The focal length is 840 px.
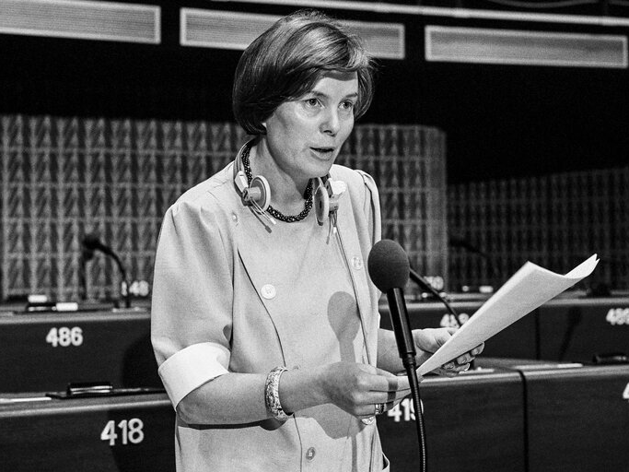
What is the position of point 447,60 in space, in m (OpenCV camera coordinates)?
(1.08, -1.43, 6.87)

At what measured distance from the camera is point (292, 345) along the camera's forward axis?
1.19m

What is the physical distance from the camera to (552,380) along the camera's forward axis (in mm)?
2118

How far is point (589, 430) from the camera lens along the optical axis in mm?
2150

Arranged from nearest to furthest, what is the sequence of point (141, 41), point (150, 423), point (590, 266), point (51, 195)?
point (590, 266)
point (150, 423)
point (141, 41)
point (51, 195)

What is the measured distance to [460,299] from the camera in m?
4.31

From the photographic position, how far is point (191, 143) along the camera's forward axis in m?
7.82

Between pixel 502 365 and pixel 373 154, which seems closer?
pixel 502 365

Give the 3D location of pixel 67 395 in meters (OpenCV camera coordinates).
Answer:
(-0.50, 0.32, 1.71)

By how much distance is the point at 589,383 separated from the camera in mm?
2160

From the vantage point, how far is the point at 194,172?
7.82m

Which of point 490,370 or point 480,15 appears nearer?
point 490,370

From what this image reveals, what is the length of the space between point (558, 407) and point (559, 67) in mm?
5513

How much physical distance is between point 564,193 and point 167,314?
9465 mm

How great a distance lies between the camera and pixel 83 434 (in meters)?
1.61

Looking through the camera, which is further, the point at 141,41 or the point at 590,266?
the point at 141,41

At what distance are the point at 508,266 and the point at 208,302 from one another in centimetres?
928

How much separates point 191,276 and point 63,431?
23.9 inches

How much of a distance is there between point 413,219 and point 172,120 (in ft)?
8.35

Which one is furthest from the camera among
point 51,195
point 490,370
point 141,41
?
point 51,195

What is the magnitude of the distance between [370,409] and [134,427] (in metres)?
0.79

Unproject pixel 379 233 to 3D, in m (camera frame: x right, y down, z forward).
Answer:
(0.11, 0.00, 1.39)

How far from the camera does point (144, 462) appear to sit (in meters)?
1.67
